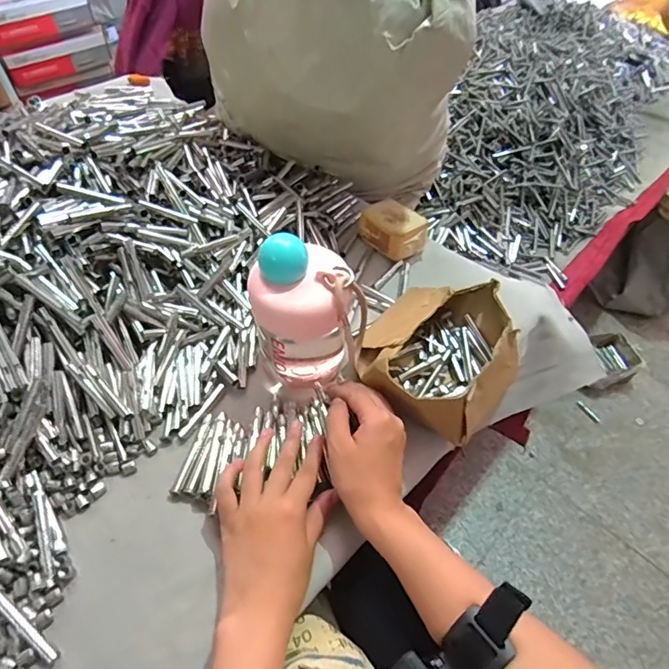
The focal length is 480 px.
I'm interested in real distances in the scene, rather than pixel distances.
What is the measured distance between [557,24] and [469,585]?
1.53 metres

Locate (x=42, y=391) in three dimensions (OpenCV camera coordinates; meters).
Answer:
(-0.263, 0.051, 0.437)

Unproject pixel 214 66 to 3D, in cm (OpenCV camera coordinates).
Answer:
(-16.5, -36.9, 66.6)

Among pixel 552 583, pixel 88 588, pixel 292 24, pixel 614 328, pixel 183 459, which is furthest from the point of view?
pixel 614 328

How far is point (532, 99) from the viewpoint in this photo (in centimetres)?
104.0

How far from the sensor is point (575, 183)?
106.3 centimetres

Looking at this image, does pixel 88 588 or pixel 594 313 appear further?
pixel 594 313

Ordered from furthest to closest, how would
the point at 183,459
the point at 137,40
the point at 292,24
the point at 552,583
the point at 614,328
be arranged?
the point at 614,328, the point at 137,40, the point at 552,583, the point at 292,24, the point at 183,459

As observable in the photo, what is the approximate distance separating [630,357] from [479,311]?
104.2 cm

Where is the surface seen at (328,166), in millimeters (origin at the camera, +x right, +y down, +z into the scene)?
(-9, -241, 696)

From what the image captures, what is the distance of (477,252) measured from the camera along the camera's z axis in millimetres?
923

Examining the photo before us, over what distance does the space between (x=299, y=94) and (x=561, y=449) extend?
3.455 ft

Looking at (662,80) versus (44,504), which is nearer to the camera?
(44,504)

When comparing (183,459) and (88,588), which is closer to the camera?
(88,588)

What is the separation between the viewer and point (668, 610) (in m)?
0.99

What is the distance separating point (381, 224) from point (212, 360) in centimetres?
28.0

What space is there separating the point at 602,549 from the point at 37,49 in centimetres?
256.1

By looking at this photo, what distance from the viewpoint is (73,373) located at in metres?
0.45

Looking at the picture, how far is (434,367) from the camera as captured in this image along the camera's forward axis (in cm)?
51.6

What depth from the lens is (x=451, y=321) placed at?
55.4 cm

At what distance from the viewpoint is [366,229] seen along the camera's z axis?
636 millimetres

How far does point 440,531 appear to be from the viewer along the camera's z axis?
104.6cm
